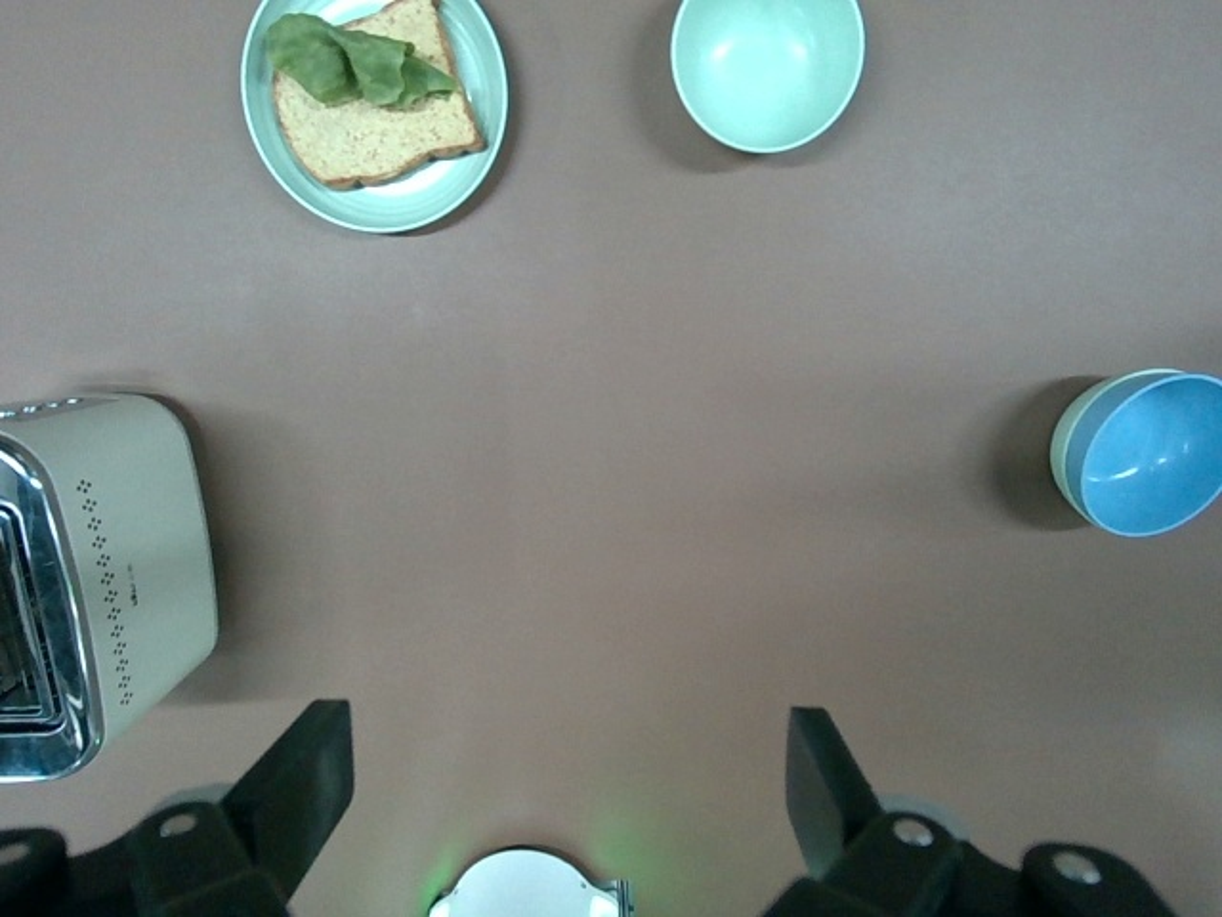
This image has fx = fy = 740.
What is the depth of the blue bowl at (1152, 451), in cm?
59.6
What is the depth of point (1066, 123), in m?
0.573
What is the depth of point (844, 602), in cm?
66.4
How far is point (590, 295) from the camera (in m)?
0.604
